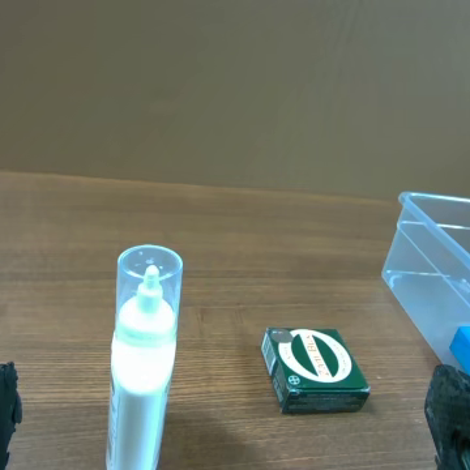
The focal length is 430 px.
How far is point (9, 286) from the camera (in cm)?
37.2
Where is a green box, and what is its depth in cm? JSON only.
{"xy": [319, 380], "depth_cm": 30.1}
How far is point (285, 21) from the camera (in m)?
0.536
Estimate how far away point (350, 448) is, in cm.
28.7
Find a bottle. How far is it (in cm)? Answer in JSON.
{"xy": [150, 333], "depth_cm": 17.9}
